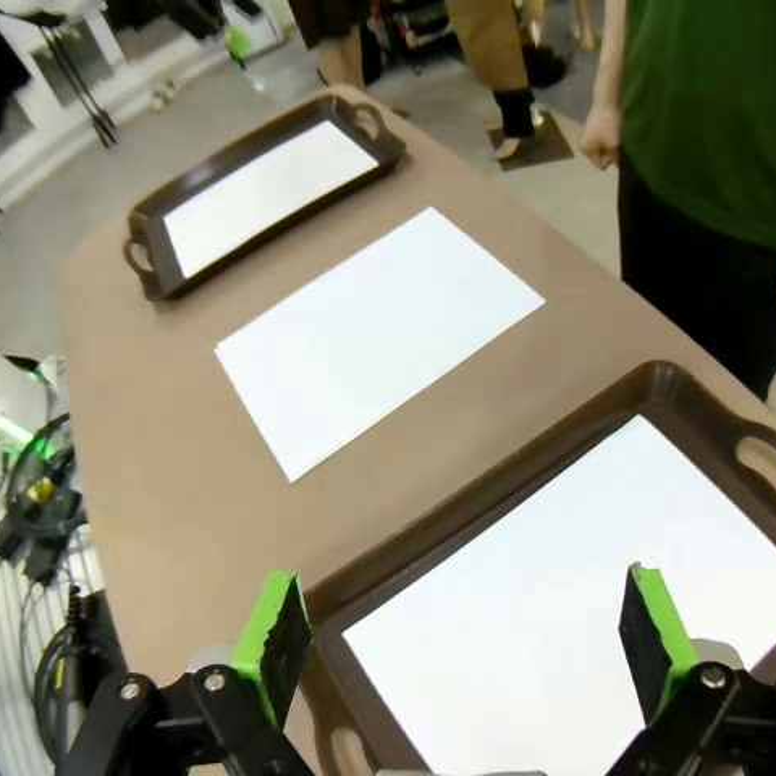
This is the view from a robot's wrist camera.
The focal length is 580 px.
Based on this photo, what's the distance between the dark brown tray located at (660, 392) and the paper located at (390, 319) in inches? Number only.
=> 10.9
How far away from the viewer does the paper located at (390, 319) sit in inches? Number only.
=> 23.0
please estimate depth for the dark brown tray located at (660, 392)
Measure in inches. Number only.
=> 18.4
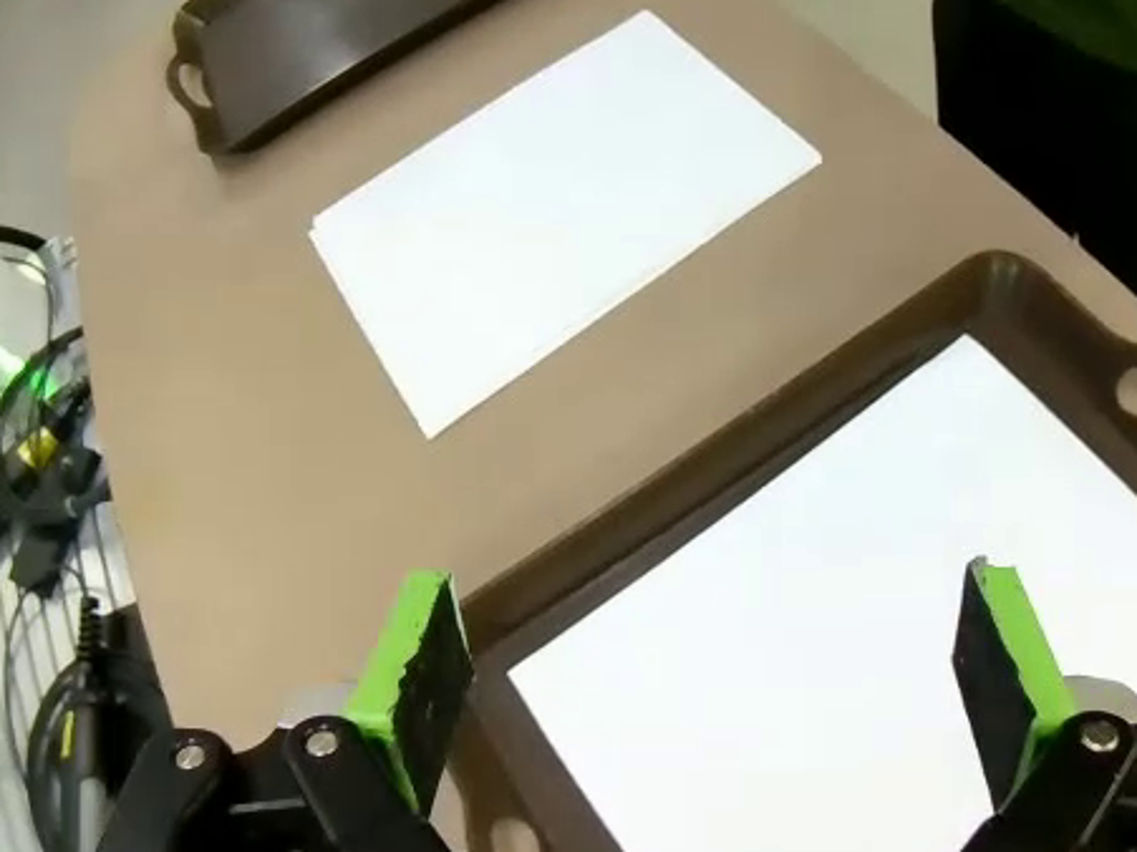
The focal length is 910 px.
How far away from the viewer does the paper located at (535, 215) sit in inches? Number only.
=> 22.9
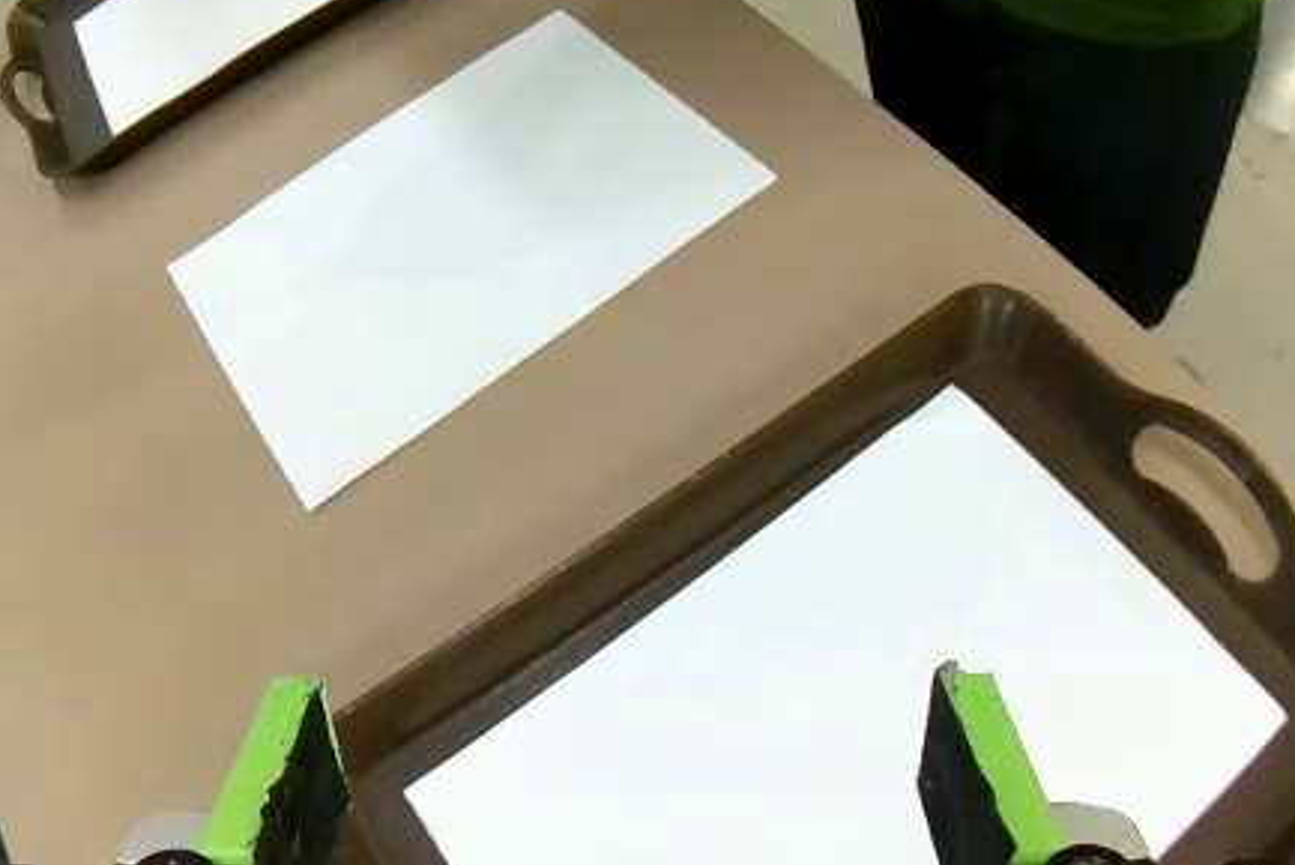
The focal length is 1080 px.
How far away from the viewer does the dark brown tray located at (988, 339) sit in inches? Number only.
=> 18.5
